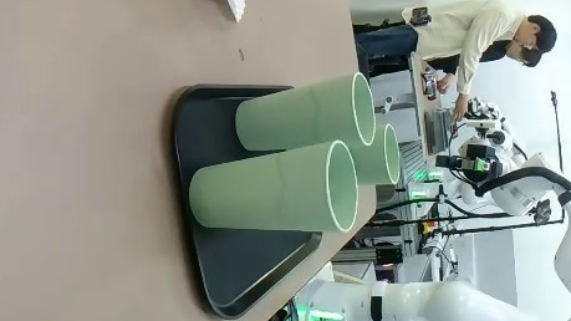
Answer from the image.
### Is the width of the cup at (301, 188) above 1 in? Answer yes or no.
yes

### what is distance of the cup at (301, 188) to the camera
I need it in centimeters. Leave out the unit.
38.1

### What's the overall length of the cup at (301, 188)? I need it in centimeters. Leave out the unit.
16.4

